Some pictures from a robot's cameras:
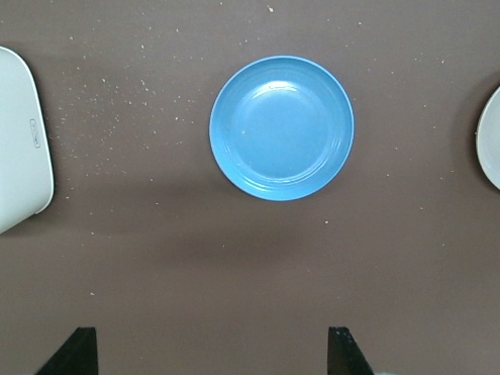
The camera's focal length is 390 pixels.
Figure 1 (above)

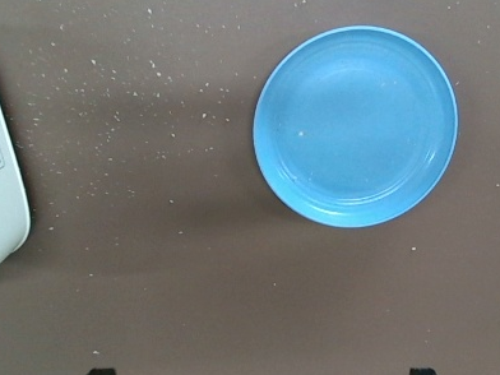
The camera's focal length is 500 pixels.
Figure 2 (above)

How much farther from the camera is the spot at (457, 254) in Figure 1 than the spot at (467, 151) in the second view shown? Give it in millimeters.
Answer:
125 millimeters
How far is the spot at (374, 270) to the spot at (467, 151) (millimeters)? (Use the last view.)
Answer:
167 millimeters
